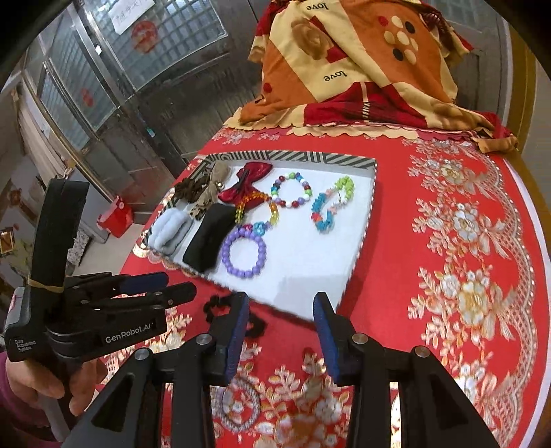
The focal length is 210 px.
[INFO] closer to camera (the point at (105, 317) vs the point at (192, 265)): the point at (105, 317)
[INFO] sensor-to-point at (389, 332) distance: 0.178m
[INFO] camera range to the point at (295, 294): 0.229m
